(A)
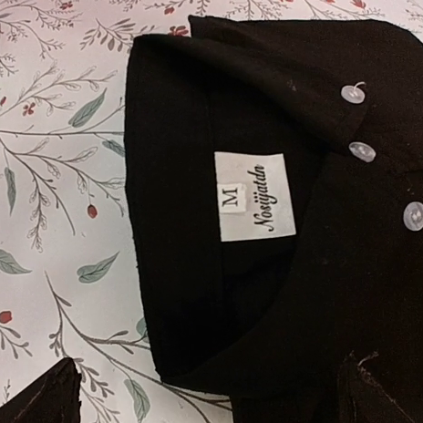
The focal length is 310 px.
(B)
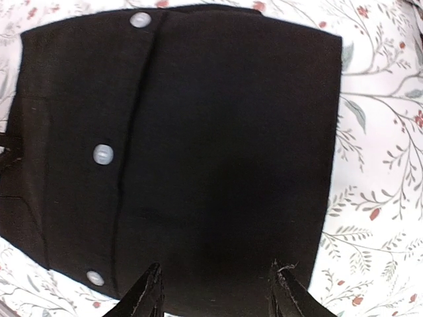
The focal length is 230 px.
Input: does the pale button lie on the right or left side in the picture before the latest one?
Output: right
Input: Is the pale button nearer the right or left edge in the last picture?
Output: left
